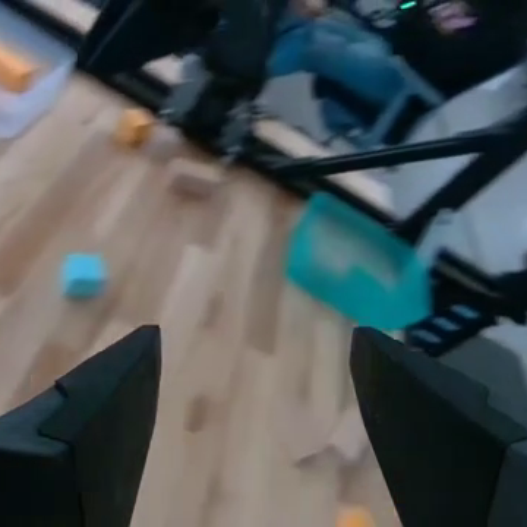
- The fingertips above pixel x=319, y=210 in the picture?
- No.
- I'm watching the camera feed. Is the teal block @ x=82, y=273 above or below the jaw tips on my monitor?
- In the image, the teal block @ x=82, y=273 is above the jaw tips.
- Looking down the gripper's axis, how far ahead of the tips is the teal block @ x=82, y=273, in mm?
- 309 mm in the pointing direction.
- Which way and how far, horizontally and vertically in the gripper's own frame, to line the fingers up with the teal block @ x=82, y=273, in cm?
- Move the gripper 13.8 cm left and 9.7 cm down.
